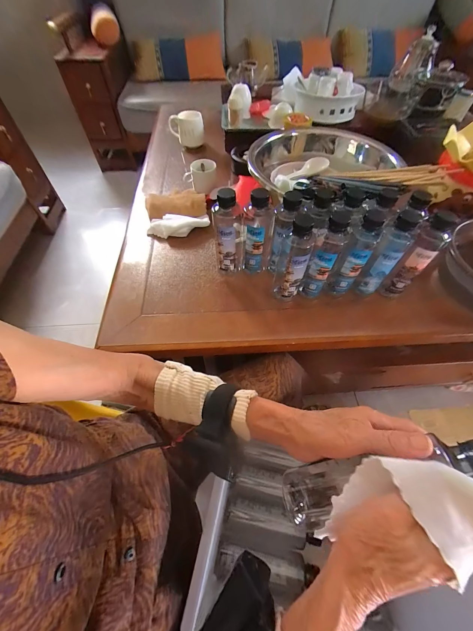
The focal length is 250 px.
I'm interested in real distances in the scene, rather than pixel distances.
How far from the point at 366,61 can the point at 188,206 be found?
2.159 metres

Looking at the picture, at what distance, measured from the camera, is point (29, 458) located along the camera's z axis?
0.201m

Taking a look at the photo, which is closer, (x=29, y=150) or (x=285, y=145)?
(x=285, y=145)

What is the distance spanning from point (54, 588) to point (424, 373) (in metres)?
0.856

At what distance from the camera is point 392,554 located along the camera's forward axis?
17.2cm

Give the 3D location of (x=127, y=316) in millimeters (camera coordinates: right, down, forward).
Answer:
(-214, 2, 500)

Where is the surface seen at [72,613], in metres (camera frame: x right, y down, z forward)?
(-0.142, 0.257, 0.219)

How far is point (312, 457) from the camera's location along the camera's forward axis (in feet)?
0.821

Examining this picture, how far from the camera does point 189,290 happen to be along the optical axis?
542 mm

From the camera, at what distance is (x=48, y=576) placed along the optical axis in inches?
8.11

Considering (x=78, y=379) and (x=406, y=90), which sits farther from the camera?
(x=406, y=90)

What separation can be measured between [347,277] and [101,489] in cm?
49.2

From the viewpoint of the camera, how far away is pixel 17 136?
1.089m

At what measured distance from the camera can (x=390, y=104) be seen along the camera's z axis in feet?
3.071

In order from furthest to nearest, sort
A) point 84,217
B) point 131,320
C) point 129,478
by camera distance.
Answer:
point 84,217, point 131,320, point 129,478

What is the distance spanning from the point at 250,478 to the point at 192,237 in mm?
561

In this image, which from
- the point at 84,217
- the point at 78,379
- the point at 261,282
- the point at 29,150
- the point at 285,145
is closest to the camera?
the point at 78,379

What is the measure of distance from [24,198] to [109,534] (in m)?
1.378

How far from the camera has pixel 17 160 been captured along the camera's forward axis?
113.3cm

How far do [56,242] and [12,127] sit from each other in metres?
0.464

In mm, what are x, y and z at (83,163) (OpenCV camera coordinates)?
(-1188, -1174, 1967)

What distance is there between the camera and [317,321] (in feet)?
1.715

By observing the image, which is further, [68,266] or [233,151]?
[68,266]
